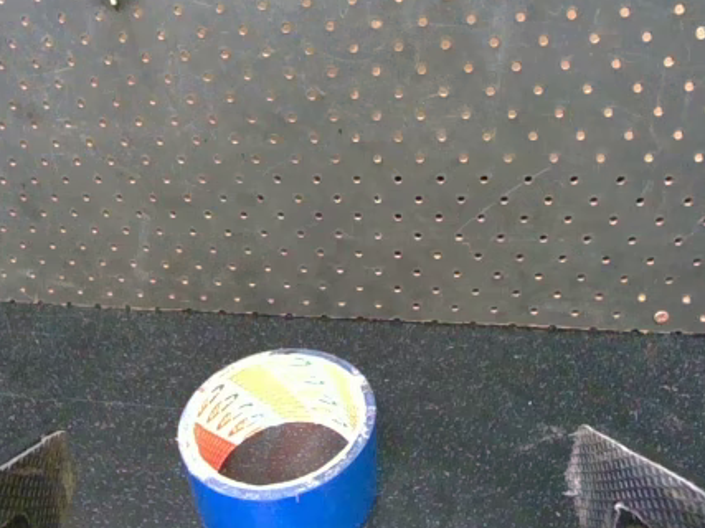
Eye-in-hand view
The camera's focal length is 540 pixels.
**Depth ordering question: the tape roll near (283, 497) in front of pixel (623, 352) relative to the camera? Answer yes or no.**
yes

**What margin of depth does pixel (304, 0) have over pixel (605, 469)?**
21.3 centimetres

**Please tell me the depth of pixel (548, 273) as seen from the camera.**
35.4 centimetres

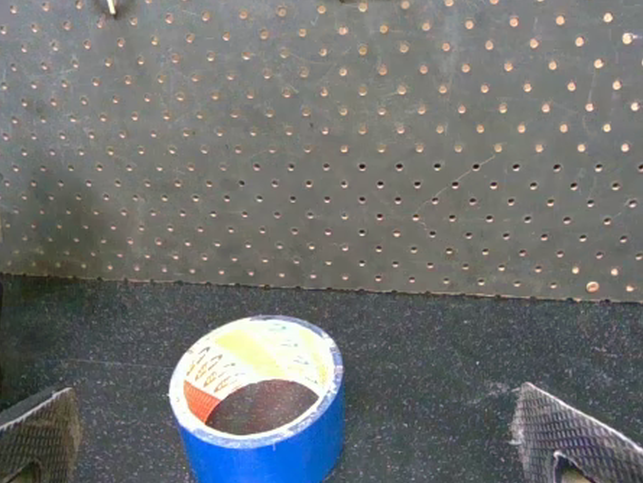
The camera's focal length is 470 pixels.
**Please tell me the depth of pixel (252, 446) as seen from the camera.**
20.9 centimetres

